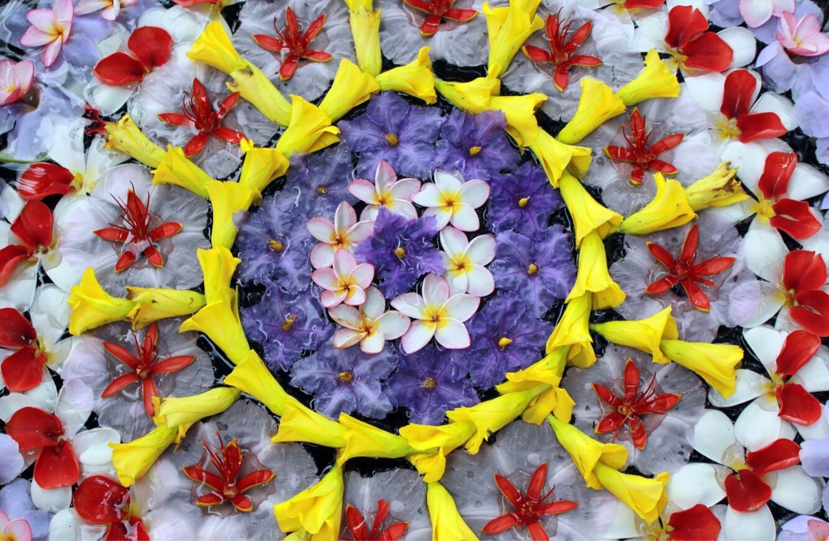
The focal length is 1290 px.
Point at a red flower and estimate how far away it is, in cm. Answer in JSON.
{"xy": [144, 366], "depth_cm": 93.6}
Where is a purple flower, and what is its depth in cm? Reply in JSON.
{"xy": [394, 136], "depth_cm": 97.5}
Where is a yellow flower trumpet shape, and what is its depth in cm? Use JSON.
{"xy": [642, 333], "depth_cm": 92.1}
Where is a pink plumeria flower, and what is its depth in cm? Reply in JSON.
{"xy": [436, 315], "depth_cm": 94.7}
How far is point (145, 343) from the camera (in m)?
0.941
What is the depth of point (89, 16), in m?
1.012
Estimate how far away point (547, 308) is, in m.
0.951
